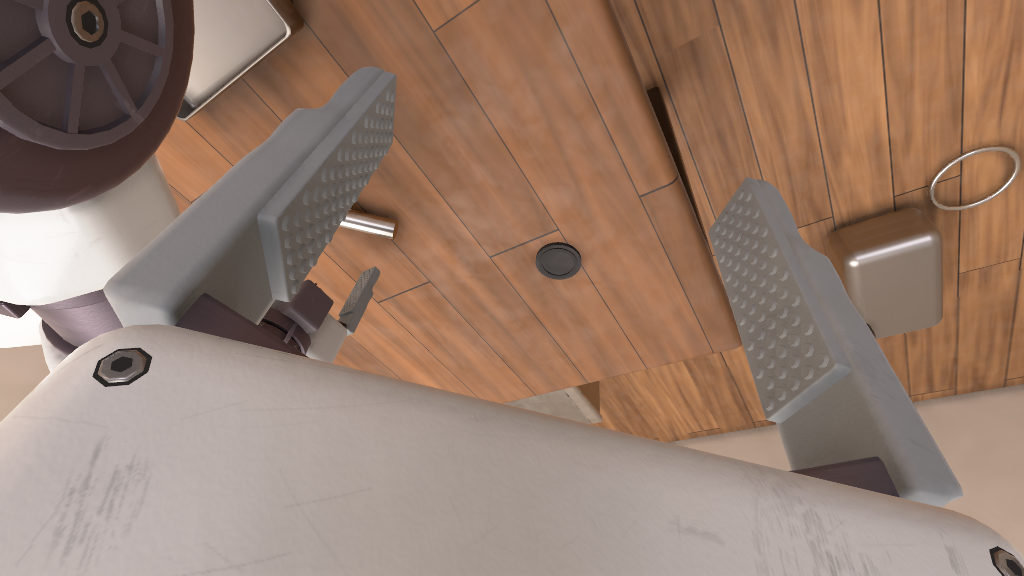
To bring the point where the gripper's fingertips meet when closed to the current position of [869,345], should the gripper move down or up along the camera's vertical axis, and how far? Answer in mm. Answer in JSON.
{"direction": "down", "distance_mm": 50}

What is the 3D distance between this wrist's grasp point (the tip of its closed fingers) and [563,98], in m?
0.291

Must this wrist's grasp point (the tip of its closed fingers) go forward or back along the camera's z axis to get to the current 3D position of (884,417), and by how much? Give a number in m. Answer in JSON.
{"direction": "back", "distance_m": 0.061}

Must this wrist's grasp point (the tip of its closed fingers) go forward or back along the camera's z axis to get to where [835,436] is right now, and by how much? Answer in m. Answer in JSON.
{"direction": "back", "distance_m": 0.053}

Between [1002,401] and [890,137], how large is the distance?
1.263 metres

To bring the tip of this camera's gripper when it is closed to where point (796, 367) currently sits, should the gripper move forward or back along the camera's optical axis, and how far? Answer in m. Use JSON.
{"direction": "back", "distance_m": 0.043}

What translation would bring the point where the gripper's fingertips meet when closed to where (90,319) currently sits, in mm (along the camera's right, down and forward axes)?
(-181, 51, 40)

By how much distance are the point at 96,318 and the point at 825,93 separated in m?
1.336

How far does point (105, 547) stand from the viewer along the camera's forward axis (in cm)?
3.4

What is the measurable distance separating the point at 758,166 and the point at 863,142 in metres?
0.234

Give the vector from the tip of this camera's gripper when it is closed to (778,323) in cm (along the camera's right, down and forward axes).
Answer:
(4.5, 4.7, -3.4)

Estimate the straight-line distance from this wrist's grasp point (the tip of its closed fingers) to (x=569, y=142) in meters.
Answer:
0.306

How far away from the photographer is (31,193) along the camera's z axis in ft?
0.354

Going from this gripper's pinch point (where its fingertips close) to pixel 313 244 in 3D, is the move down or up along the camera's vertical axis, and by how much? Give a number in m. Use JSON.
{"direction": "down", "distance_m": 0.030}

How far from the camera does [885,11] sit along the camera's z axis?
0.946 meters

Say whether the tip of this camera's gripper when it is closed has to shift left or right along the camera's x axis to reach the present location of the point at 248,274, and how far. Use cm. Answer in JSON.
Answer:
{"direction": "left", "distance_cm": 6.2}

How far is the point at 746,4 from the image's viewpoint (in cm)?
96.5

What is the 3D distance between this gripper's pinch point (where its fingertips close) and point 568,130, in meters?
0.301

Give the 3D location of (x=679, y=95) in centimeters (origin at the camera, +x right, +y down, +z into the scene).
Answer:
(40.2, -46.2, 110.5)

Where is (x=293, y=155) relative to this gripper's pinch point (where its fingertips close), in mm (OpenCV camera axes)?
(-59, 13, -50)
